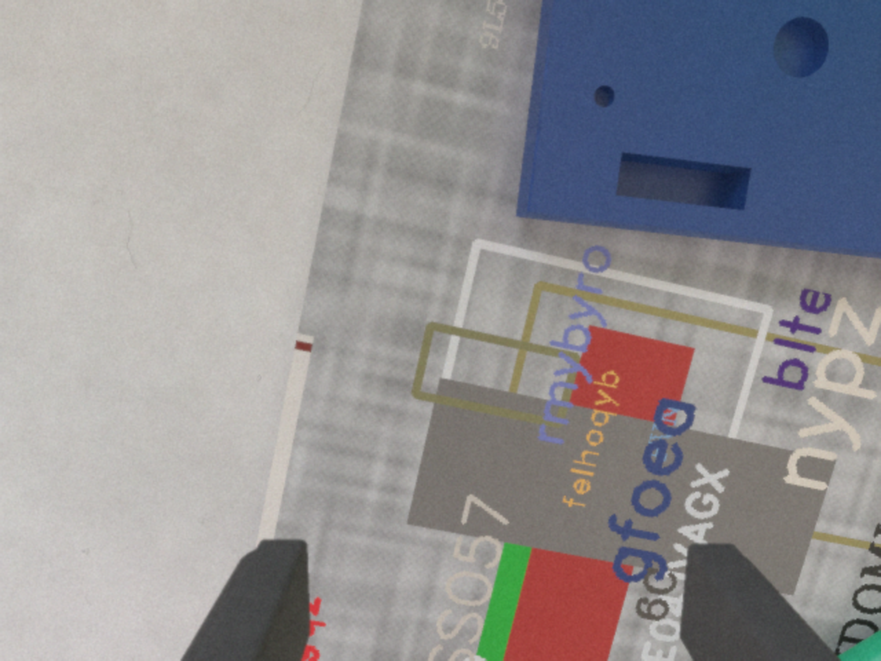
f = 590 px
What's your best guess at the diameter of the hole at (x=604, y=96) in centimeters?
0.5
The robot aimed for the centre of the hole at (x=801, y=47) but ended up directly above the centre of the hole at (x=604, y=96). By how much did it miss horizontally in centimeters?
4.7
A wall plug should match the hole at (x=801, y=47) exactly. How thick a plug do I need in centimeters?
1.3
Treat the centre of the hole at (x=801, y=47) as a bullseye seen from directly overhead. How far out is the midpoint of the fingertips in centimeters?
12.8
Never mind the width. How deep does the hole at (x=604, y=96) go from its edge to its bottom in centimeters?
0.4
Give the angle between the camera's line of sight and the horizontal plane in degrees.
81
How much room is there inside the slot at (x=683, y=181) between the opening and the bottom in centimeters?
1.0
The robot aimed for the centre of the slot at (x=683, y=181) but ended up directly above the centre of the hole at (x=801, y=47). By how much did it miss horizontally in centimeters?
4.0
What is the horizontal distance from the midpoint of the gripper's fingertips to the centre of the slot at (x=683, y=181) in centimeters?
8.9
